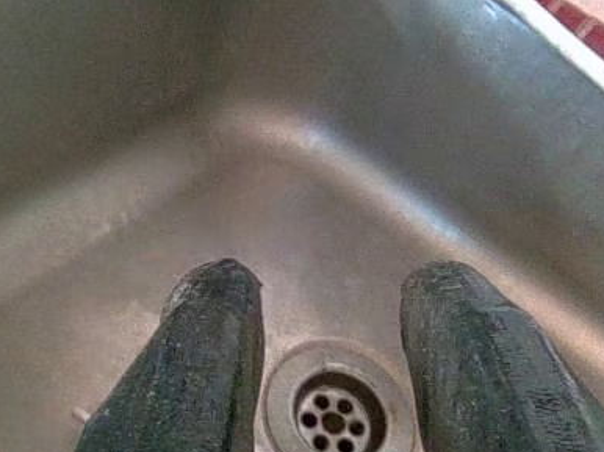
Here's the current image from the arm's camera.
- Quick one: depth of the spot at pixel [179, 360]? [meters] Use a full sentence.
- Seen from the camera, the spot at pixel [179, 360] lies at a depth of 0.067m.
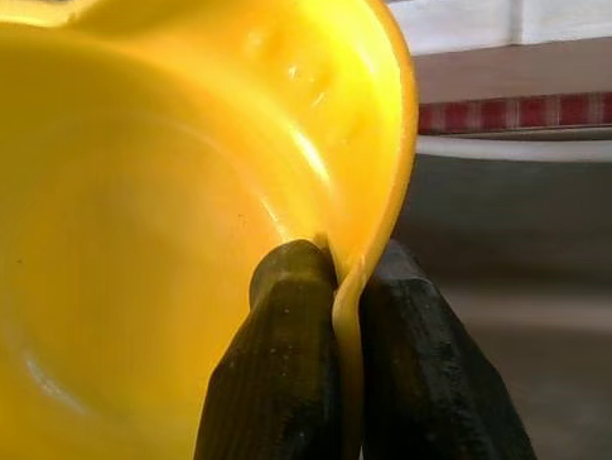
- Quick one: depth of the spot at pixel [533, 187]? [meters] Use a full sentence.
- Seen from the camera, the spot at pixel [533, 187] lies at a depth of 0.277m.
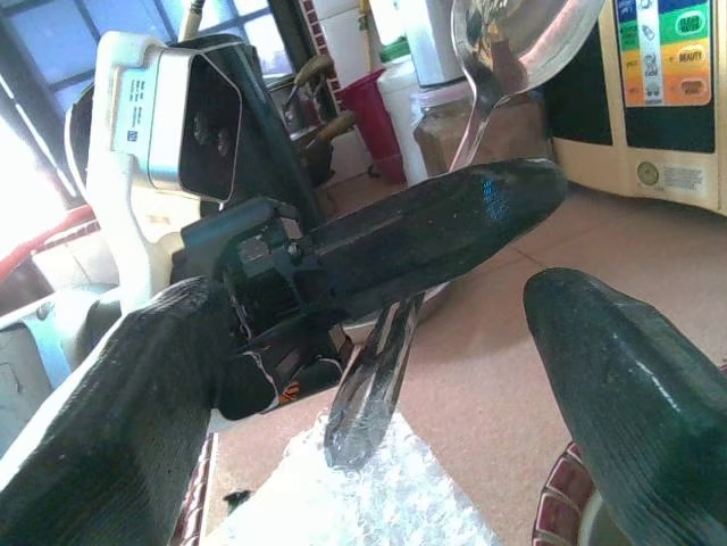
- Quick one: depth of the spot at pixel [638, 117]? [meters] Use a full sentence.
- Seen from the camera, the spot at pixel [638, 117] lies at a depth of 0.338m.
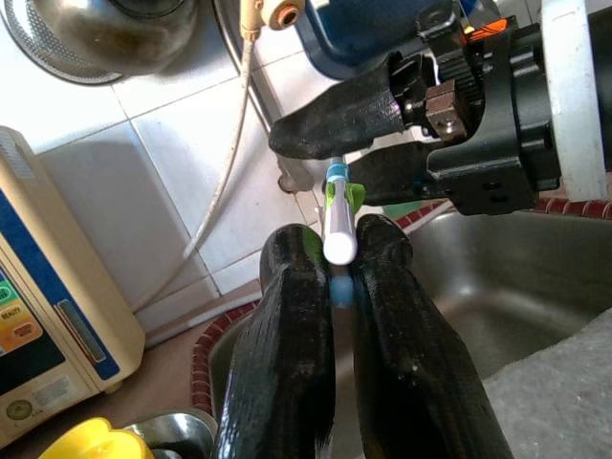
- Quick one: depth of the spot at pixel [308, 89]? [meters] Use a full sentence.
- Seen from the camera, the spot at pixel [308, 89] lies at a depth of 0.584m.
